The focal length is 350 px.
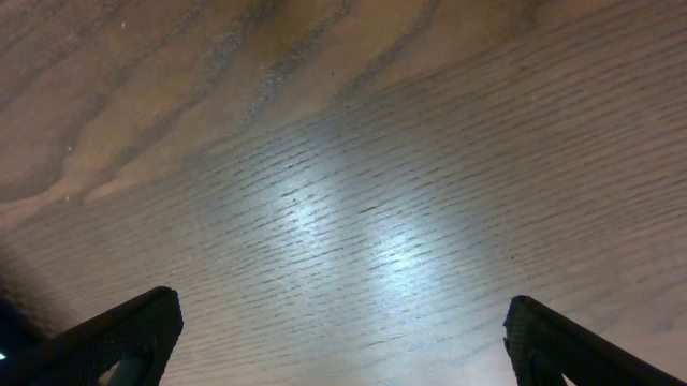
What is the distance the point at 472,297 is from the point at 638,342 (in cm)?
10.1

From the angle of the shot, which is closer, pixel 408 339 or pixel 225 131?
pixel 225 131

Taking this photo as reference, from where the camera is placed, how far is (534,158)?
149 mm

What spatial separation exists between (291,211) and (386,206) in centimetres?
4.7

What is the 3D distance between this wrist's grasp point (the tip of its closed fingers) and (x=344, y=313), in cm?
11.7

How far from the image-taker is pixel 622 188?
0.500 feet

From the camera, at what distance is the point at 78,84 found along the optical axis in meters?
0.151

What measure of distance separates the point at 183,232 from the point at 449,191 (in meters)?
0.138

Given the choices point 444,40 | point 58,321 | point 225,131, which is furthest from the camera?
point 58,321

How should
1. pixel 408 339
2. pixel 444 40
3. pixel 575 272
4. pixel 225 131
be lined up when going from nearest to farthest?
pixel 444 40
pixel 225 131
pixel 575 272
pixel 408 339

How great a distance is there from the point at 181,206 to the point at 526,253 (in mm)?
176

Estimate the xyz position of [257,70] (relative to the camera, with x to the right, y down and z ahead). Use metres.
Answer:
(-0.034, -0.050, 0.142)

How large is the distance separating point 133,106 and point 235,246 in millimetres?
83

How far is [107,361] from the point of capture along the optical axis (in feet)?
0.225

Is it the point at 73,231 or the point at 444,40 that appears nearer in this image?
the point at 444,40

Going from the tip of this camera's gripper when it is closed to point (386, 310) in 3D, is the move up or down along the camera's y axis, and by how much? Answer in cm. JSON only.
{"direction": "down", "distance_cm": 3.4}

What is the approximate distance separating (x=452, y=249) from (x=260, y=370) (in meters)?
0.159

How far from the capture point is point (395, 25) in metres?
0.130

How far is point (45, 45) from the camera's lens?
14.5 cm

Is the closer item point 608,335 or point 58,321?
point 608,335

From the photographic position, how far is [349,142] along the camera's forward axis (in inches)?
6.04

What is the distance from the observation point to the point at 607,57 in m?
0.128

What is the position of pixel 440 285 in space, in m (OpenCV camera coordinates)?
(0.054, 0.051, 0.188)

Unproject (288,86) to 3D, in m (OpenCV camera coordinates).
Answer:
(-0.022, -0.044, 0.144)

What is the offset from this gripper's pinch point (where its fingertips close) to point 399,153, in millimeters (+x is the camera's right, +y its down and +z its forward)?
(26, -51, 59)

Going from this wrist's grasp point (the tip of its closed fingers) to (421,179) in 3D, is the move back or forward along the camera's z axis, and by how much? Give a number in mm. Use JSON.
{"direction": "forward", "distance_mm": 64}

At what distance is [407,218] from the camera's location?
0.170 meters
